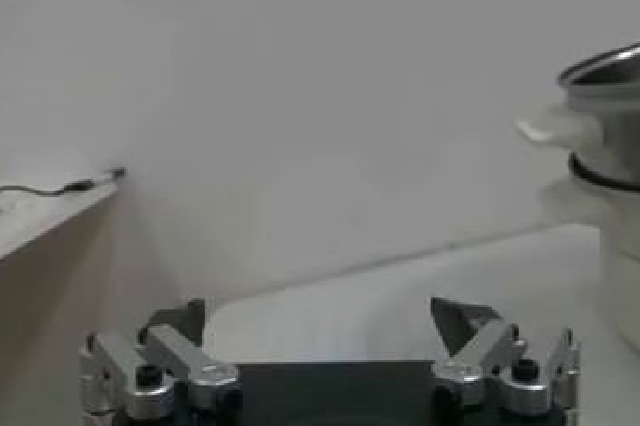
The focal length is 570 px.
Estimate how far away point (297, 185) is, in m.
0.768
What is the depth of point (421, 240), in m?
0.762
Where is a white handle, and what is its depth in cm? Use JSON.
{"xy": [566, 130], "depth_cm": 40.5}
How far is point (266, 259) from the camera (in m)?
0.796
